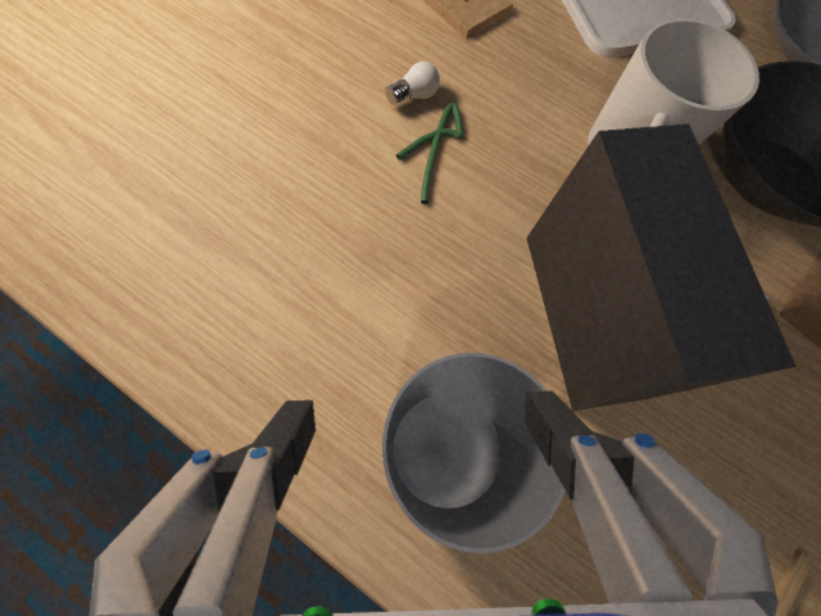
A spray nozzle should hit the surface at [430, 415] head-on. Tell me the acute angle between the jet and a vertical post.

0°

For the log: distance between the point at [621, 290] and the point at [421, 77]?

10.1 inches

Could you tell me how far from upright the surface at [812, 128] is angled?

44°

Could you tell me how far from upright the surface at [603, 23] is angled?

90°

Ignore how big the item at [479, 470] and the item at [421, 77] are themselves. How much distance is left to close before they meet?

9.7 inches

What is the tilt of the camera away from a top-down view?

20°

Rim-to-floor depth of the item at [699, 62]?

3.4 inches

